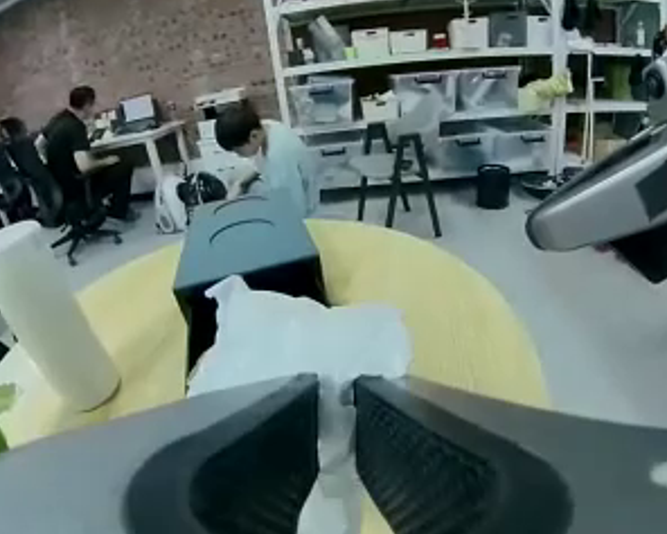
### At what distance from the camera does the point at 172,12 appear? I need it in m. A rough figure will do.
~2.3 metres

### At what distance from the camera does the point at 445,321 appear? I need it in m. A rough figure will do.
~0.3 metres

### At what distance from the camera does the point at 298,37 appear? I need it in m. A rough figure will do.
~2.3 metres

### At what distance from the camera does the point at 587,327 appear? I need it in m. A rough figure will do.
~1.2 metres

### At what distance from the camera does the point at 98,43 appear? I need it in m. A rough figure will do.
~2.4 metres

